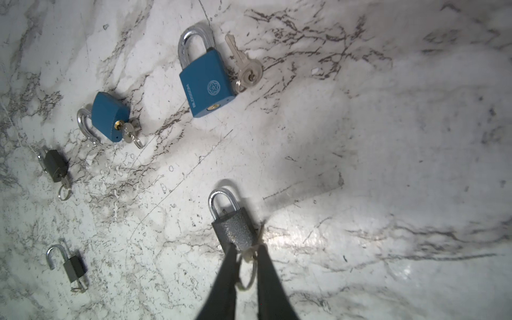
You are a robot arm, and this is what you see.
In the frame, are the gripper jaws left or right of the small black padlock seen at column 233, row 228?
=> right
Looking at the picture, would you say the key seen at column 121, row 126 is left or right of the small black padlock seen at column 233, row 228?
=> left
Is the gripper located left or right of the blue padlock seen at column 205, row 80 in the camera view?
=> right
